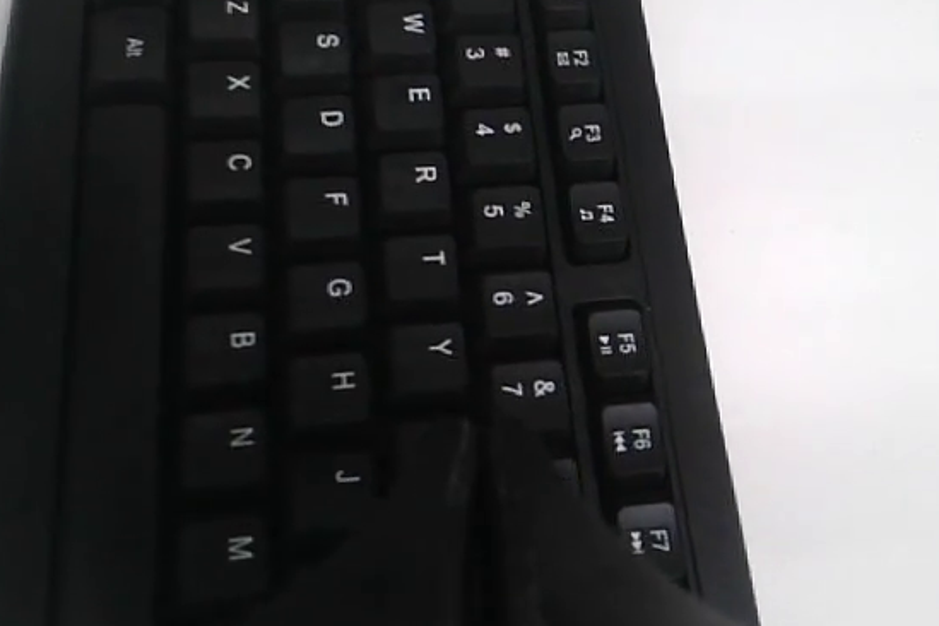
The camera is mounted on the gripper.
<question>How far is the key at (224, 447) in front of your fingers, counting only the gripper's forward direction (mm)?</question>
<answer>34 mm.</answer>
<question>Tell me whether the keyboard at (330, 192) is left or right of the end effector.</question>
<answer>Left for the keyboard at (330, 192).</answer>
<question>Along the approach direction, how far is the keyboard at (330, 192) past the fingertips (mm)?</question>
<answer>68 mm forward.</answer>
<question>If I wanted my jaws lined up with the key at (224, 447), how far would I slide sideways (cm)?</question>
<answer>Should be 4.6 cm left.</answer>
